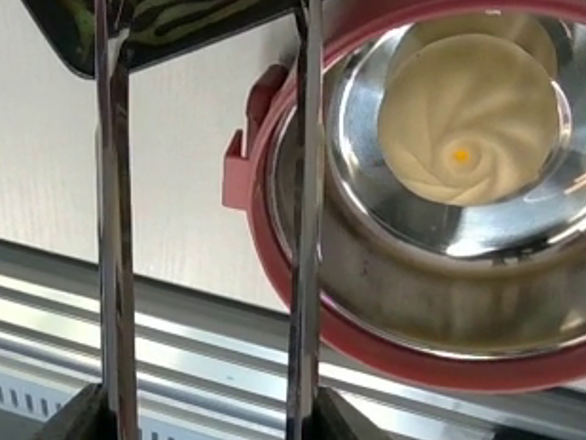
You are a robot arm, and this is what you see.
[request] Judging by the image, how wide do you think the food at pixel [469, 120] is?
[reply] 6 centimetres
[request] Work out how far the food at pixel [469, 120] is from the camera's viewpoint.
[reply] 23 centimetres
